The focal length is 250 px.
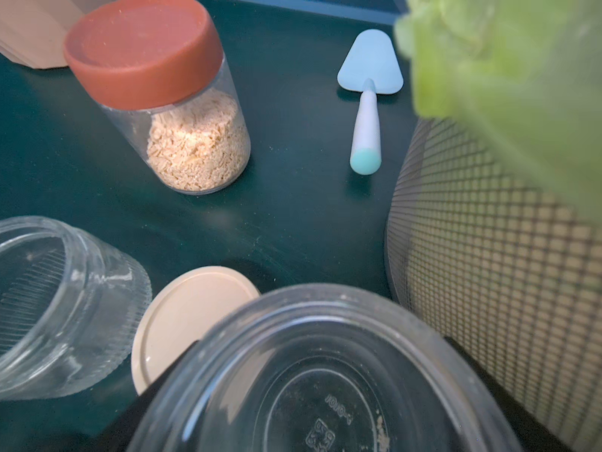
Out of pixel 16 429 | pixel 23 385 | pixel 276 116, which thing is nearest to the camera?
pixel 23 385

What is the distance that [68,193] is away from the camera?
235 millimetres

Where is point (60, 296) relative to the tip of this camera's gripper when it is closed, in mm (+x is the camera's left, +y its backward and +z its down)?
(119, -30, -15)

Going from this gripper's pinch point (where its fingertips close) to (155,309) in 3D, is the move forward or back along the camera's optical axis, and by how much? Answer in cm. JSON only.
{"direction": "forward", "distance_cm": 7.3}

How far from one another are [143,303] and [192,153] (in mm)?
100

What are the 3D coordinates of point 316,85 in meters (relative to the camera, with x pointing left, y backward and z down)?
(-0.019, -0.292, -0.156)

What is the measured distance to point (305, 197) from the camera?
22.4 cm

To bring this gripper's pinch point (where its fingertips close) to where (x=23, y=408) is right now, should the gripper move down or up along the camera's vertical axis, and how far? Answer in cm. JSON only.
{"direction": "down", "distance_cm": 5.5}

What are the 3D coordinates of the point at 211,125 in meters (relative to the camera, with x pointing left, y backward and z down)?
(0.062, -0.178, -0.066)

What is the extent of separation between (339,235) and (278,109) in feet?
0.51

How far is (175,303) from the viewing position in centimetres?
17.4

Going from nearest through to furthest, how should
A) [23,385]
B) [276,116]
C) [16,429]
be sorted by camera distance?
[23,385], [16,429], [276,116]

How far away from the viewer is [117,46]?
0.14 m

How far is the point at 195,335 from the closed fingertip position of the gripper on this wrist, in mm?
99

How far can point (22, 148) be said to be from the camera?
262 millimetres

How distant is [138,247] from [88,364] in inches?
3.18

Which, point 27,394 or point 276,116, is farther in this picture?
point 276,116

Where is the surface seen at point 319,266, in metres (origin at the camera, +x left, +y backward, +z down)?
(-0.015, -0.196, 0.028)

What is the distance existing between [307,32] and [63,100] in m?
0.31

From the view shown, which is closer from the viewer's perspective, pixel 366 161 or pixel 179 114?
pixel 179 114

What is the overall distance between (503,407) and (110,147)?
33.0 cm

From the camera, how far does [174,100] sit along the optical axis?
0.15 metres

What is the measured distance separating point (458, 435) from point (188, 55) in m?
0.19

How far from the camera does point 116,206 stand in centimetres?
22.7

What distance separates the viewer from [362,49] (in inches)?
11.78

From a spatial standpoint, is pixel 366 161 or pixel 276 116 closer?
pixel 366 161

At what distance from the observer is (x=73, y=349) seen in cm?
13.8
